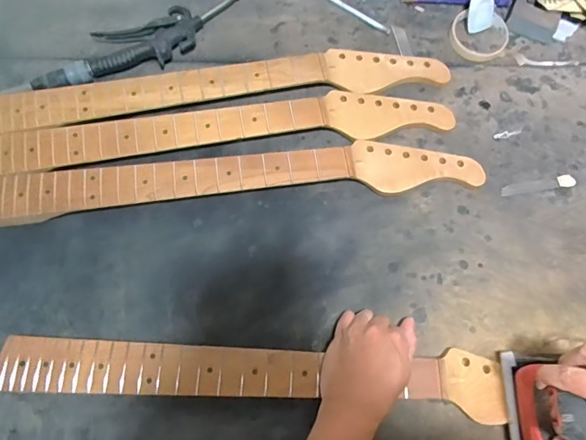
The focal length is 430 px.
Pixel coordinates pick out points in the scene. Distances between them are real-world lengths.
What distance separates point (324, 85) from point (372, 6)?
0.569 feet

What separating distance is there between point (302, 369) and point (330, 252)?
0.481ft

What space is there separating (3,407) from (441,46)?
0.730 meters

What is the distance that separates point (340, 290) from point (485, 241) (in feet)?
0.663

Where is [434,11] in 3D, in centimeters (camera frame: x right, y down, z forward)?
(21.8, -32.0, 65.5)

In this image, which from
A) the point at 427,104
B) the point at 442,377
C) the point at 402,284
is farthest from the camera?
the point at 427,104

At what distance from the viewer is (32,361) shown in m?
0.459

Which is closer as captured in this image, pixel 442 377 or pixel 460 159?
pixel 442 377

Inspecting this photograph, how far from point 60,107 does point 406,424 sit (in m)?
0.577

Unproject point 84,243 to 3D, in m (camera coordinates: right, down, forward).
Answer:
(-0.258, 0.029, 0.528)

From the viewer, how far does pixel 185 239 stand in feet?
1.752

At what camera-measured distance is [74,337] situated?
48.2 centimetres

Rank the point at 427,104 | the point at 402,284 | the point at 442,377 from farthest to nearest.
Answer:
the point at 427,104, the point at 402,284, the point at 442,377

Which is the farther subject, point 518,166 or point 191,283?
point 518,166

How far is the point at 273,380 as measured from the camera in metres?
0.464

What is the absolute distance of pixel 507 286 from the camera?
53.5 cm

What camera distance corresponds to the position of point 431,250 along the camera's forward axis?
0.546m

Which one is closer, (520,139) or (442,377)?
(442,377)

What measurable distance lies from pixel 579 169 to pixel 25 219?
2.382 feet

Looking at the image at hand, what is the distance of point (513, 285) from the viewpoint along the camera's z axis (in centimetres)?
53.5

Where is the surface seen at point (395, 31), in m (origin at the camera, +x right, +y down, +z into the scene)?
(0.153, -0.281, 0.635)

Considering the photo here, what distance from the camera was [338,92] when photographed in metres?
0.584

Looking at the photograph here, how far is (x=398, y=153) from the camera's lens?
22.38 inches
